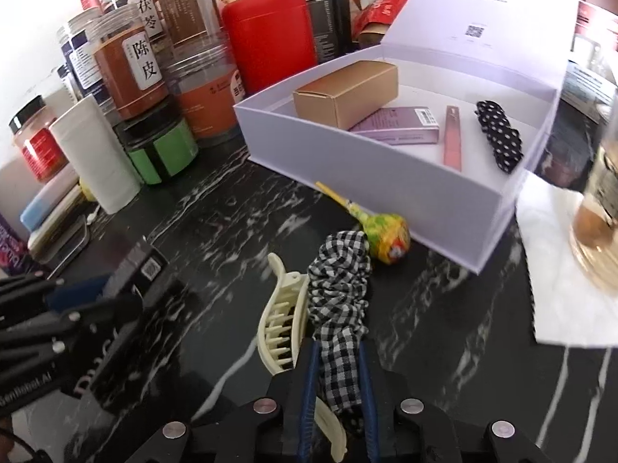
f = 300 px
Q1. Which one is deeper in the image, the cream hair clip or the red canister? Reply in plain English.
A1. The red canister is the farther one.

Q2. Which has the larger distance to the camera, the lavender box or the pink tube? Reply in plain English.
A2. the pink tube

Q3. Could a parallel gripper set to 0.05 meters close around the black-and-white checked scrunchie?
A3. yes

